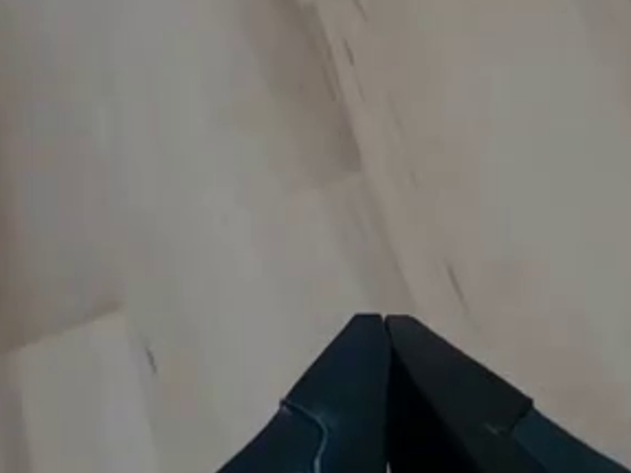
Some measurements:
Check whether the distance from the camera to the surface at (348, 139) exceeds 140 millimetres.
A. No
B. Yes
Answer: B.
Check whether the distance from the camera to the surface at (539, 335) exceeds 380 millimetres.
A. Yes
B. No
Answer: B.
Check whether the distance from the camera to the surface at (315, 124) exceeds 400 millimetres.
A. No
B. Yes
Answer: A.
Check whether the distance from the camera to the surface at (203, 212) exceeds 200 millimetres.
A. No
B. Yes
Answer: B.
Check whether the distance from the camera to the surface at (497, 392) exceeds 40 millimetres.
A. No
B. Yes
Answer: B.
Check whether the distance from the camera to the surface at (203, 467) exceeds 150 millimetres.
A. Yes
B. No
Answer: A.
